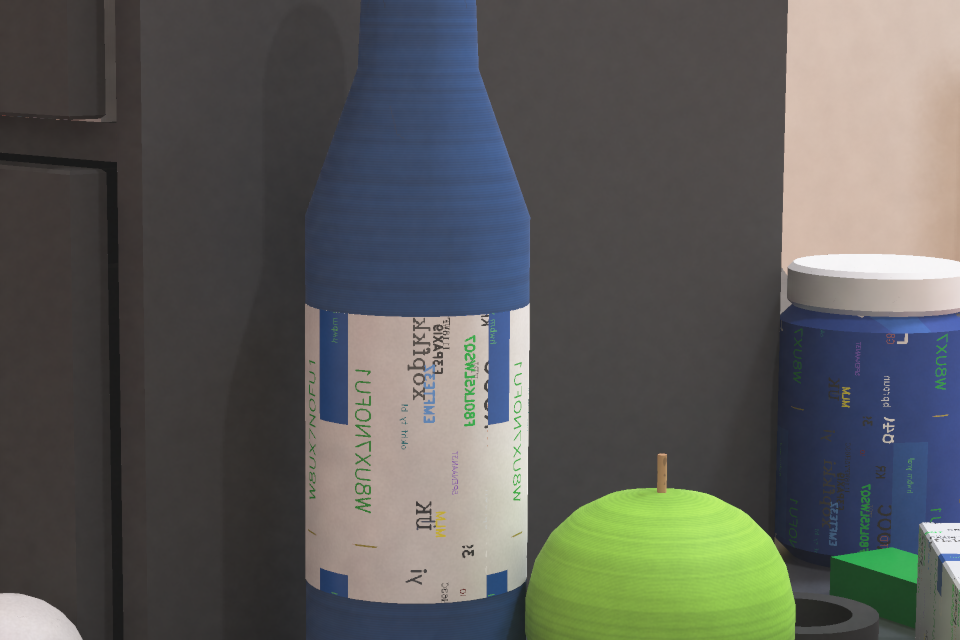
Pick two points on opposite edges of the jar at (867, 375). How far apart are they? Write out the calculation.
True span ≈ 10.7 cm
Opposite edges: (867, 254), (867, 550)
Span in pixels = 550 - 254 = 296 px
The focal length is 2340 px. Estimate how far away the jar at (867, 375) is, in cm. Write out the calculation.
Depth = focal length · true span / span in pixels = 2340 · 10.7 / 296 = 84.6 cm
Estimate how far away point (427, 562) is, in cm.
60.4
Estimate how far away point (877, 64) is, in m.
3.667
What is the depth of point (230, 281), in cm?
62.8
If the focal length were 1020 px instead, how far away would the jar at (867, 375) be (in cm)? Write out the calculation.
Depth = focal length · true span / span in pixels = 1020 · 10.7 / 296 = 36.9 cm
